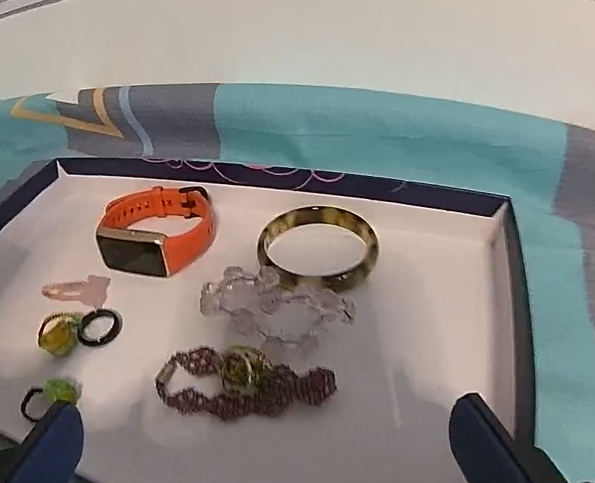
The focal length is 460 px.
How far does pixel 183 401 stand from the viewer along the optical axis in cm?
16.7

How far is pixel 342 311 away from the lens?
0.653ft

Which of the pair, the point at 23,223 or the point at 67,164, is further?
the point at 67,164

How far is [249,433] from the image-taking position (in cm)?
15.8

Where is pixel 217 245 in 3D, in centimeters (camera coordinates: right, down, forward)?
(-4.3, 0.2, 24.3)

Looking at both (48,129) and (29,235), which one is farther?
(48,129)

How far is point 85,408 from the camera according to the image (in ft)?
0.543

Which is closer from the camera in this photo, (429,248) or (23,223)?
(429,248)

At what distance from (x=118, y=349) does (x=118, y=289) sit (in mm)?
41

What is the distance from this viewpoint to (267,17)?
29.6 cm

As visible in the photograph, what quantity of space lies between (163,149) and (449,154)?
0.745ft

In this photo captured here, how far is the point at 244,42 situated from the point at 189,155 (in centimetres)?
10.4

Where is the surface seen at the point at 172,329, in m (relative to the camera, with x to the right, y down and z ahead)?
(-0.057, 0.040, 0.199)

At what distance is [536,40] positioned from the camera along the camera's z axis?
24.7 cm

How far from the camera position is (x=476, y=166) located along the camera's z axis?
0.291 m

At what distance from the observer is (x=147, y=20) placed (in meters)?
0.320

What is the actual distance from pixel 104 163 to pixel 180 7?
13.7cm
